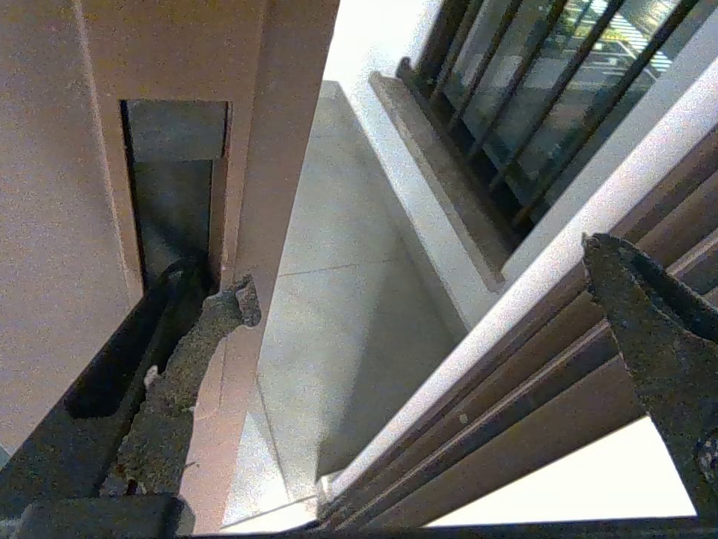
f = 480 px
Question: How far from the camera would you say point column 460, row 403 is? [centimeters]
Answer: Looks like 52.1 centimeters.

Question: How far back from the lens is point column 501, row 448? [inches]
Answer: Maybe 19.0 inches.

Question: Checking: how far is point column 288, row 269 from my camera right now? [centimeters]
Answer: Around 141.7 centimeters.

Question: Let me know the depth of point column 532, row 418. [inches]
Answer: It's 16.9 inches away.

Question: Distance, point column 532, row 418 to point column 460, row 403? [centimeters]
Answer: They're about 10.4 centimeters apart.

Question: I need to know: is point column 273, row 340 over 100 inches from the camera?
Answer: No

